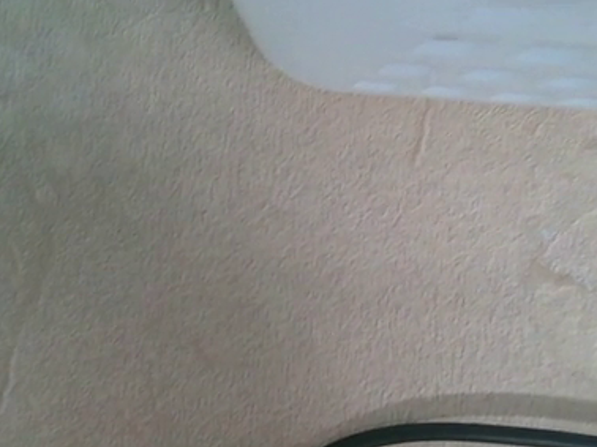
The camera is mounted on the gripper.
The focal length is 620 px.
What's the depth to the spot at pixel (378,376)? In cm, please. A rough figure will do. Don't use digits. eleven centimetres
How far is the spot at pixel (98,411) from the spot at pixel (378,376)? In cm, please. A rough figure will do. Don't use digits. five centimetres
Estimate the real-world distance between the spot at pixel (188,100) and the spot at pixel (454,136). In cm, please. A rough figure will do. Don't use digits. five centimetres
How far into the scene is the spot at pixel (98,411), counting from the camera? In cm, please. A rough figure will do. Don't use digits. ten centimetres
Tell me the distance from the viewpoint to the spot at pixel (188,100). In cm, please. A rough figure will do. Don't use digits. eleven centimetres
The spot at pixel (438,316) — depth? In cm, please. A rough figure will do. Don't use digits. eleven centimetres
